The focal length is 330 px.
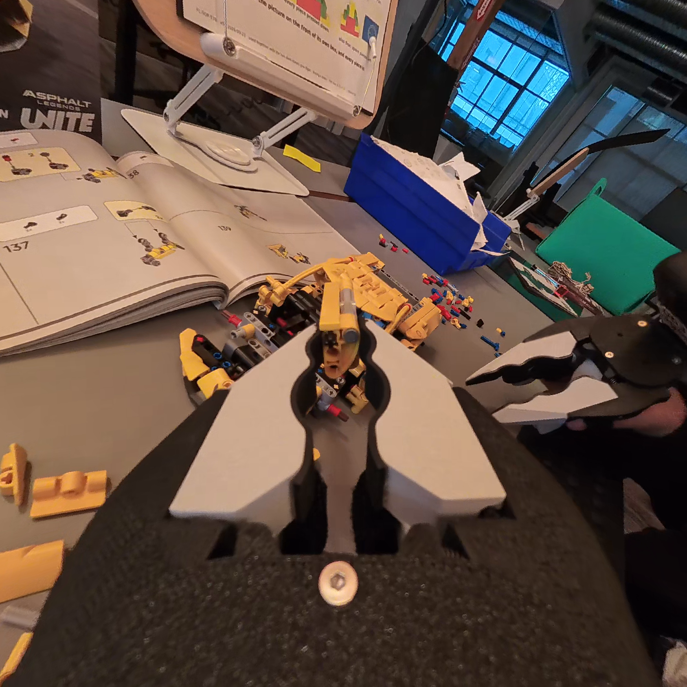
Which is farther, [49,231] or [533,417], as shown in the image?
[533,417]

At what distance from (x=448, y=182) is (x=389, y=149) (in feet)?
0.414

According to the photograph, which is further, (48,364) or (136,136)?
(136,136)

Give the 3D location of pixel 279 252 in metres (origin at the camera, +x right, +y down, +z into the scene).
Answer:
(-0.067, -0.095, 0.353)

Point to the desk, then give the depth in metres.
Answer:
(82, 404), 0.169 metres

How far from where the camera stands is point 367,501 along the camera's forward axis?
0.198 metres

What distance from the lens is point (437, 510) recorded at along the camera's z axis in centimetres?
6.3

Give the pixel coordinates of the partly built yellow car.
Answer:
(361,298)

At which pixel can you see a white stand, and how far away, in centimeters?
(217, 154), 46.2 centimeters

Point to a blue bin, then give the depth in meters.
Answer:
(416, 214), 0.570 meters

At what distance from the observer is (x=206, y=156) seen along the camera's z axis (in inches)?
17.76

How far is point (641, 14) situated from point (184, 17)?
20.838 ft

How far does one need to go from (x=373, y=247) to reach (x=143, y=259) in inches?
14.37

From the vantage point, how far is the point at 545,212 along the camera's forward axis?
3.546 meters

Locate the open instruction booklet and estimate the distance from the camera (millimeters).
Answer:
[82,235], 217 millimeters

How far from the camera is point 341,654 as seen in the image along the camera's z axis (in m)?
0.041

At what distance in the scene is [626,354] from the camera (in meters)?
0.270

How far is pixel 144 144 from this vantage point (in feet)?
1.312

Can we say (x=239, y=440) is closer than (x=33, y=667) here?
No

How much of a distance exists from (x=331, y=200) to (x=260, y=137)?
0.143 metres

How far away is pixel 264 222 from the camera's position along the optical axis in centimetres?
39.8

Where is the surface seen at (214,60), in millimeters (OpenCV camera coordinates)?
(-122, -267, 322)

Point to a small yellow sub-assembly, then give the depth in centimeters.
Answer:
(338, 323), 12.8 centimeters
